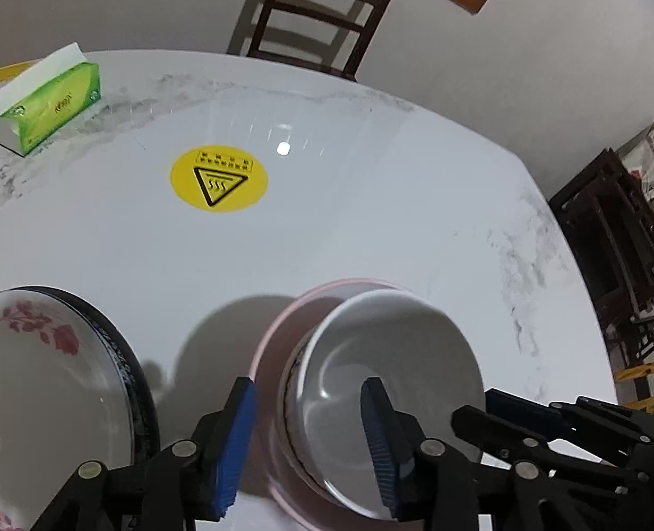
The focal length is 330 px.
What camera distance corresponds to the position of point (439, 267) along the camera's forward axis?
350 mm

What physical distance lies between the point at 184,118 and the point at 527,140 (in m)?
1.73

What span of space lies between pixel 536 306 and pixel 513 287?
2.19 inches

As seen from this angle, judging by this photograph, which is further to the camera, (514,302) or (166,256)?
(514,302)

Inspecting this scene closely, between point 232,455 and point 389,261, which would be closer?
point 232,455

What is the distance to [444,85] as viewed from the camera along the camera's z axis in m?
1.14

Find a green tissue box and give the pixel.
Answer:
[46, 102]

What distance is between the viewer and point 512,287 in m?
0.39

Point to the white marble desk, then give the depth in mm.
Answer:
[364,208], 352 mm

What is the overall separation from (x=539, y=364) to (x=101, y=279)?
48.0 centimetres

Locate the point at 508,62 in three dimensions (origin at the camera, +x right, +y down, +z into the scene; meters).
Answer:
(0.766, -0.878, 1.029)

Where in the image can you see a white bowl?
[391, 393]

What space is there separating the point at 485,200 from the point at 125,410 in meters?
0.54

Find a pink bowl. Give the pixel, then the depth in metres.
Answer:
(280,346), 0.151 metres

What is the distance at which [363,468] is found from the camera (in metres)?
0.16

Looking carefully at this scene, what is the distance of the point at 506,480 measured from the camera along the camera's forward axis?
6.1 centimetres

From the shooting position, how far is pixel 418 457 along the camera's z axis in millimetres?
70

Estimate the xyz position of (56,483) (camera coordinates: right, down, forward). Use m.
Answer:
(-0.169, 0.131, 0.115)

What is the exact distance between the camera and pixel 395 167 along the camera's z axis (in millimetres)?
423

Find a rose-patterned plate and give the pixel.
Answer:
(30, 393)

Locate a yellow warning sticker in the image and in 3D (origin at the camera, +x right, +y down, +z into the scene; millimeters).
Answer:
(220,180), at (-103, -85, 300)

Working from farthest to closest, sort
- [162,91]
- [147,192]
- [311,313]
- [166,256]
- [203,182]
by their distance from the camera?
[162,91] > [203,182] > [147,192] > [166,256] > [311,313]

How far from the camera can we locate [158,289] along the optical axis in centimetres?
22.2
